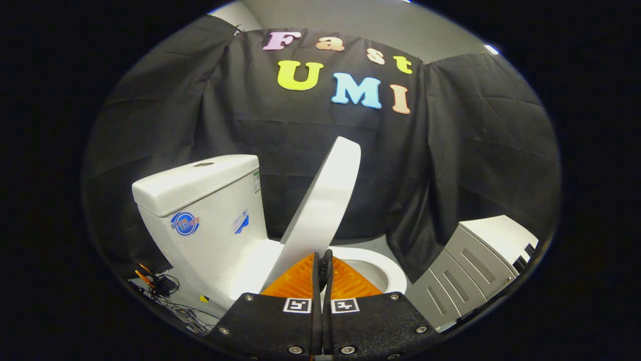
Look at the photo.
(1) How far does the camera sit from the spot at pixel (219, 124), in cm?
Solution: Approximately 81.4 cm
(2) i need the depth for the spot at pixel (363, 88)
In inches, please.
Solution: Approximately 37.7 in
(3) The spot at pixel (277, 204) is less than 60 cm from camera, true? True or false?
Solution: False
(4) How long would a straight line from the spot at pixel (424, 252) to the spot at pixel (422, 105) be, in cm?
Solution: Approximately 135.8 cm
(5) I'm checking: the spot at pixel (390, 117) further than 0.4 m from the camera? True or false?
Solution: True
